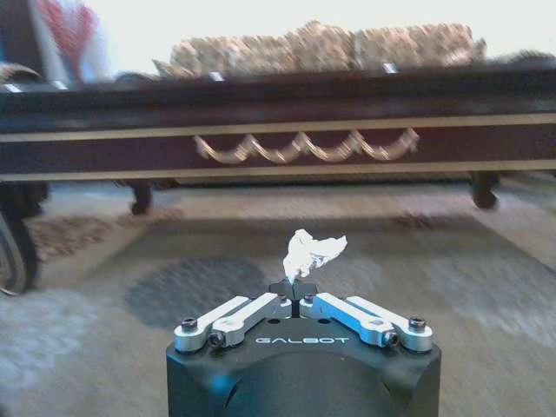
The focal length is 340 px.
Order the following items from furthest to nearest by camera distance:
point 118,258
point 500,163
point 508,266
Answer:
point 118,258, point 508,266, point 500,163

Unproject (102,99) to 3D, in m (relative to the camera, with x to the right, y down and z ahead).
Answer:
(-0.359, -0.234, 0.711)

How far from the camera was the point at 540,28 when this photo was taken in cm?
241.2

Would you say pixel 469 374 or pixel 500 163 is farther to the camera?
pixel 500 163

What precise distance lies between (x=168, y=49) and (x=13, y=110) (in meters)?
2.209

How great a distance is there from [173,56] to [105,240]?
5.412 ft

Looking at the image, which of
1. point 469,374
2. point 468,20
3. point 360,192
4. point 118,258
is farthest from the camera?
point 468,20

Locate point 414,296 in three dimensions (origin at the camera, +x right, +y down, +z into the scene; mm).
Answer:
(340, 208, 817)

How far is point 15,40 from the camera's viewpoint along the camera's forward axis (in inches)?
99.14

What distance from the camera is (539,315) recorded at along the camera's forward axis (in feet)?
2.375

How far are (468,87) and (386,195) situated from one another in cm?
110.6

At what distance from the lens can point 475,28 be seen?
244.3cm

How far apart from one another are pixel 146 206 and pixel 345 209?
0.915 m

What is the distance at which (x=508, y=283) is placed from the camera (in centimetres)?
85.6

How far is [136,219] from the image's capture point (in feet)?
4.965

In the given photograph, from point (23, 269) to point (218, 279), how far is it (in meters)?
0.510

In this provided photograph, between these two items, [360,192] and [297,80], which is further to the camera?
[360,192]

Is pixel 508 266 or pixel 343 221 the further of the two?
pixel 343 221

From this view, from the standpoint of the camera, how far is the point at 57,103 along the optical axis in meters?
0.728

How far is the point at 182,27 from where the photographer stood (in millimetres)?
2613

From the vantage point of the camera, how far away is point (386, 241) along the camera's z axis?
115.5 centimetres

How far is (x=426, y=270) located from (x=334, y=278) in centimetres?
26.3

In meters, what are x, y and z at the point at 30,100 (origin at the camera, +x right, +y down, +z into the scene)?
(-0.521, -0.237, 0.723)
